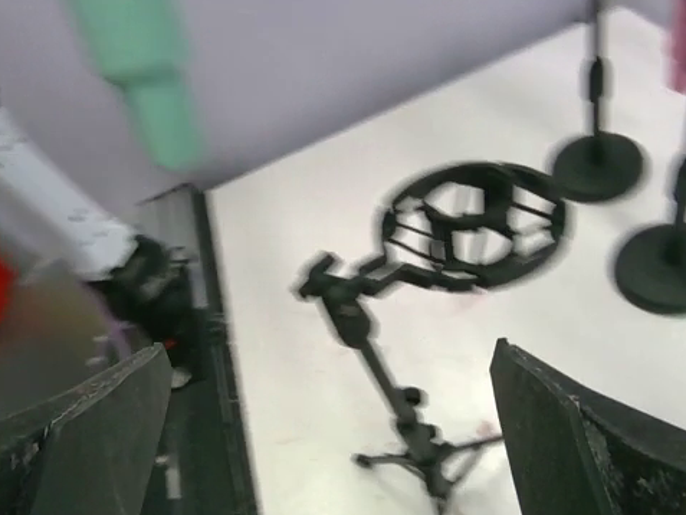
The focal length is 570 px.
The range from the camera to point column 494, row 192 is 29.8 centimeters.
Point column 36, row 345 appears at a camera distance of 80.3 centimeters.
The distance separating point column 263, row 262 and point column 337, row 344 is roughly 18.4 centimeters.
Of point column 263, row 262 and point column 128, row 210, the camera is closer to point column 263, row 262.
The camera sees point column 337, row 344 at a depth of 63.8 centimeters.
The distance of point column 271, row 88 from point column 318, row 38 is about 10.2 centimeters.
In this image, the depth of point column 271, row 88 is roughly 86.6 centimeters.
